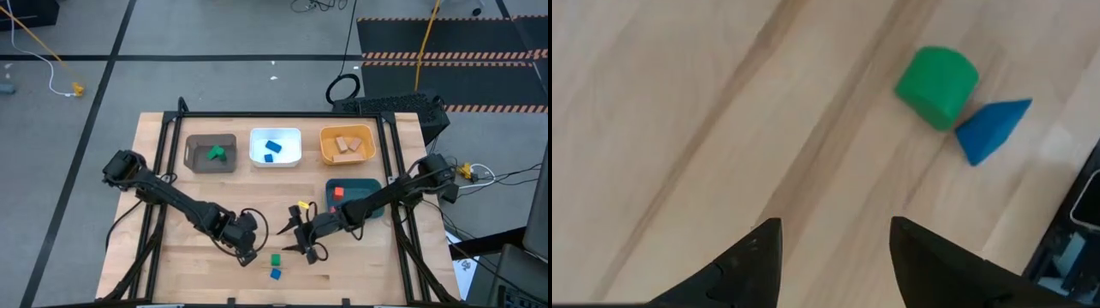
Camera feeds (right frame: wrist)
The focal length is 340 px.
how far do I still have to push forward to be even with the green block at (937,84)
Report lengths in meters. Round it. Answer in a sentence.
The along-axis distance from the fingertips to the green block at (937,84) works out to 0.08 meters.
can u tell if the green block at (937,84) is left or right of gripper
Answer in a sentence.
Relative to the end effector, the green block at (937,84) falls on the right.
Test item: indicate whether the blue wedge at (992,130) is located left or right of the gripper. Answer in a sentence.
With respect to the fingers, the blue wedge at (992,130) is located on the right.
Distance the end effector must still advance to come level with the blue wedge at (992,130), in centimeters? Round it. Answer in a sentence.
Measured along the approach axis, the fingertips are short of the blue wedge at (992,130) by 8 centimeters.
